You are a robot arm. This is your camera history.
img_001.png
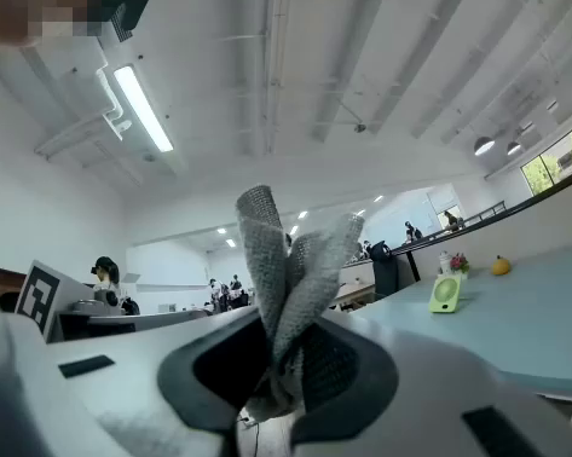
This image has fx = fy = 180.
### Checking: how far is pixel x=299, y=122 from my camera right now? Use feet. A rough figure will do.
10

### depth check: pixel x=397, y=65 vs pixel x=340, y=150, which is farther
pixel x=340, y=150

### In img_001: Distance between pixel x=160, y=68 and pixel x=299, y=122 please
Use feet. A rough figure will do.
8

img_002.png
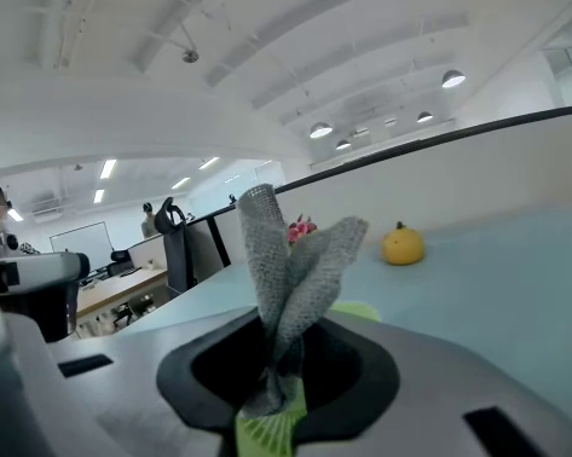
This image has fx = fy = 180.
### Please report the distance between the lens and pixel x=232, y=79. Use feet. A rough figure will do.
9

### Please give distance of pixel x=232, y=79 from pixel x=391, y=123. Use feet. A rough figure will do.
15

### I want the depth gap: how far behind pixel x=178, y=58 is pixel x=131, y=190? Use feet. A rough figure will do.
7

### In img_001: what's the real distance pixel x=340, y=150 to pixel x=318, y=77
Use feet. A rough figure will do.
5

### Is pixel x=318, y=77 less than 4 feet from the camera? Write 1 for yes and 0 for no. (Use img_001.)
0

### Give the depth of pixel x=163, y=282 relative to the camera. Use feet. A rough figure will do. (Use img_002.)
4

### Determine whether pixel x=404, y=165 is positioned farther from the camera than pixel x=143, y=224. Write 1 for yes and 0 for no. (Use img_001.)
1

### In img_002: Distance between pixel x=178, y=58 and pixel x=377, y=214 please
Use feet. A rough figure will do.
11

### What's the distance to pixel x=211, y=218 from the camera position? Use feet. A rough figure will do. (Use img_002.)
3

